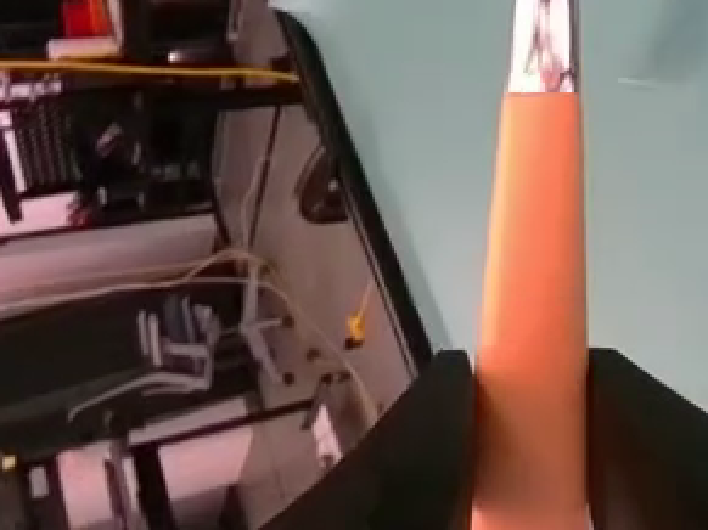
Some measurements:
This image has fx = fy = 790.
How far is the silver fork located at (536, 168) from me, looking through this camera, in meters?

0.098 m

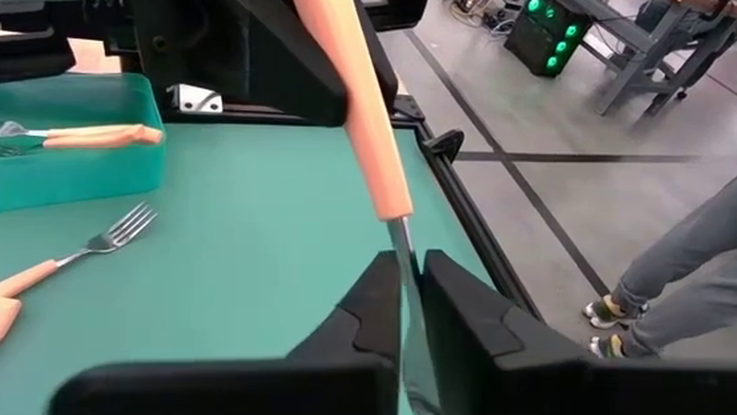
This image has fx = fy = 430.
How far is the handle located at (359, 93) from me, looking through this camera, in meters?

0.108 m

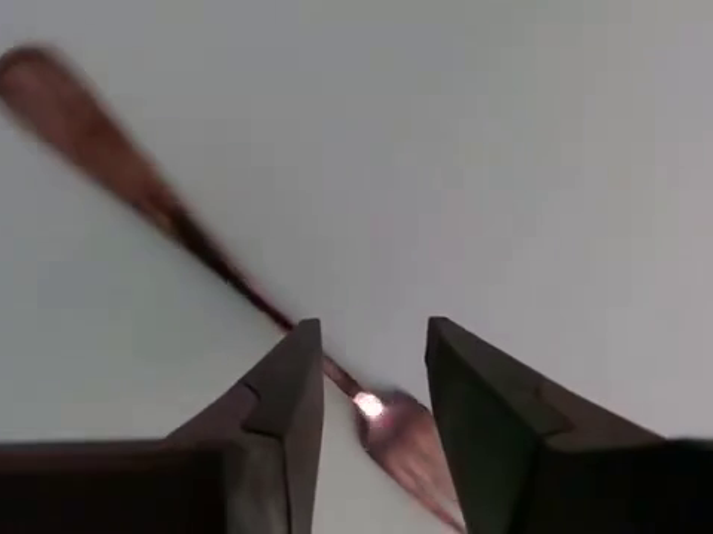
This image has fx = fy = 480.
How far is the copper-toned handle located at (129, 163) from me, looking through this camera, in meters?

0.128 m

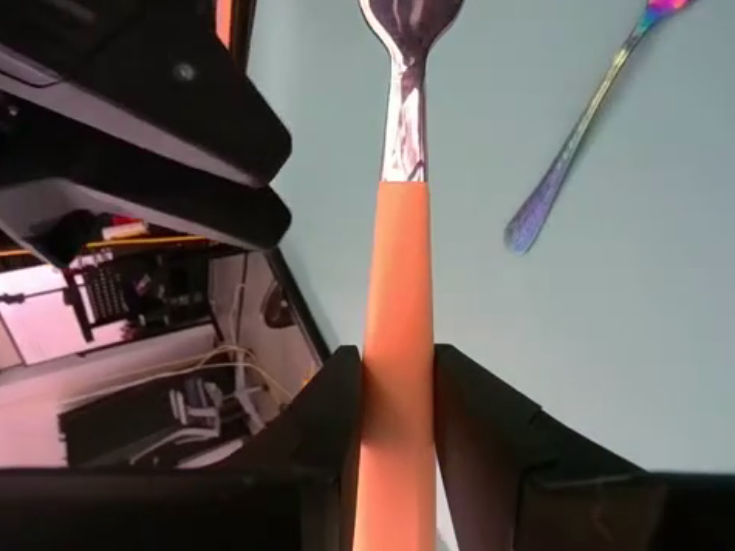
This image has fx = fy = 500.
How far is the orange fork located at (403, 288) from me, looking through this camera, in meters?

0.096 m

